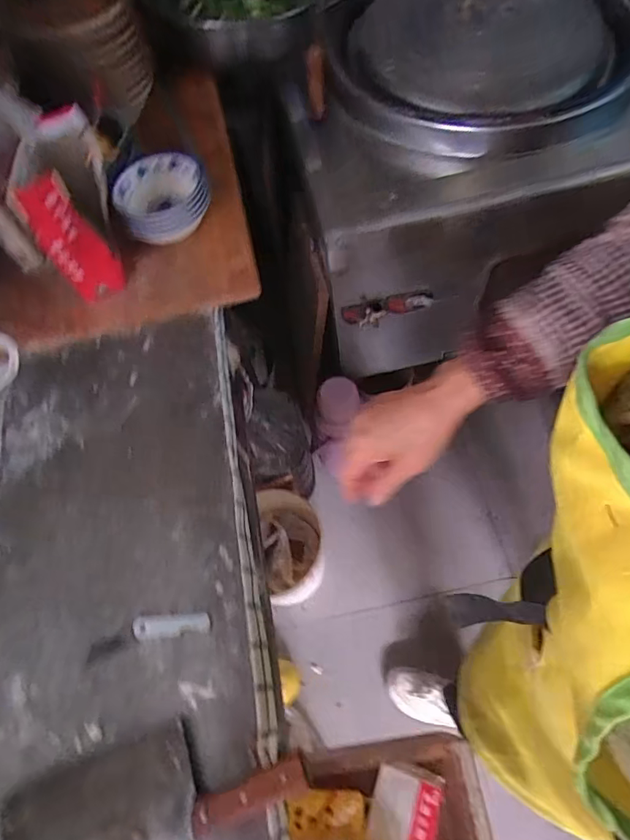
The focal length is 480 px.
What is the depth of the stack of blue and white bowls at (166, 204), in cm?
76.9
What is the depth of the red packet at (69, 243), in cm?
67.7
